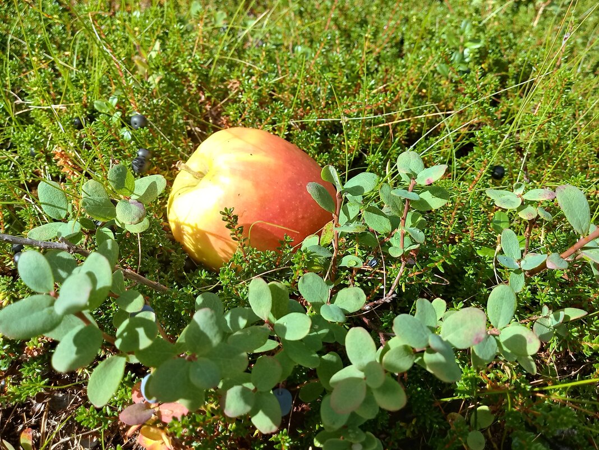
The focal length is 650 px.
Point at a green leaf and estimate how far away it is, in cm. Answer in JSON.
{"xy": [97, 278], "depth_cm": 21.8}
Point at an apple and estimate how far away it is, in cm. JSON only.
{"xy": [245, 190], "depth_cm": 32.0}
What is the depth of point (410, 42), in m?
0.456
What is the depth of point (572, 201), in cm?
25.0
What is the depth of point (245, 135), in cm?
34.4
